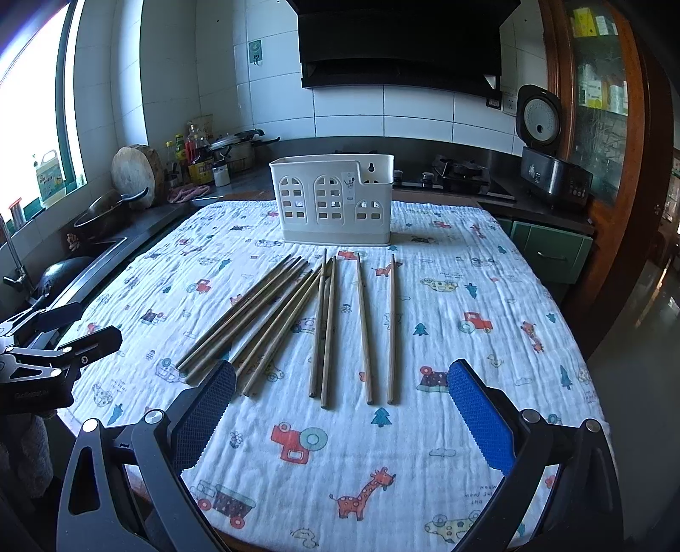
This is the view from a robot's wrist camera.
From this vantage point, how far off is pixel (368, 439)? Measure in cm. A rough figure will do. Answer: about 18 centimeters
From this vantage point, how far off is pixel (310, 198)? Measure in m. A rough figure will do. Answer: about 0.40 meters
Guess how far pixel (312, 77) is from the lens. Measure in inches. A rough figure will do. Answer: about 35 inches
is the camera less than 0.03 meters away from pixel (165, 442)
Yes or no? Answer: no
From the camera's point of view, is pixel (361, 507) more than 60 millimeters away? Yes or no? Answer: yes
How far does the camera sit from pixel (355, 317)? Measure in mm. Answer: about 297 millimeters
